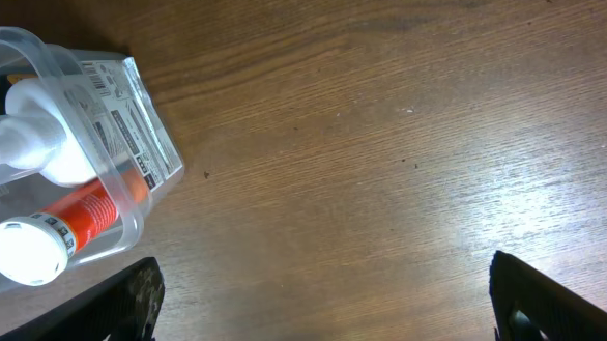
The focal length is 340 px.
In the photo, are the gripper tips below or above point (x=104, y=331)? above
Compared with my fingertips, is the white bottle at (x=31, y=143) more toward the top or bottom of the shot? top
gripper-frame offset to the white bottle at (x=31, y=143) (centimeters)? left by 13.9 cm, up by 0.7 cm, forward by 7.8 cm
